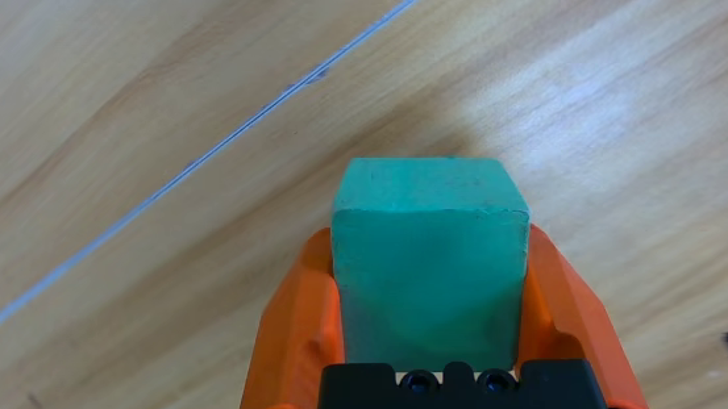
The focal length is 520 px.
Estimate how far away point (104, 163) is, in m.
0.17
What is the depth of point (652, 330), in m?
0.18
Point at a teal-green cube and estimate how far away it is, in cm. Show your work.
Location: (428, 230)
Opposite edges: (333, 264), (525, 264)
Size in the image = 525 - 333 = 192 px
Physical size ≈ 4.0 cm
Distance = focal length × physical size / size in the image = 520 × 4.0 / 192 = 10.8 cm
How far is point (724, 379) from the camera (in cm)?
18.7
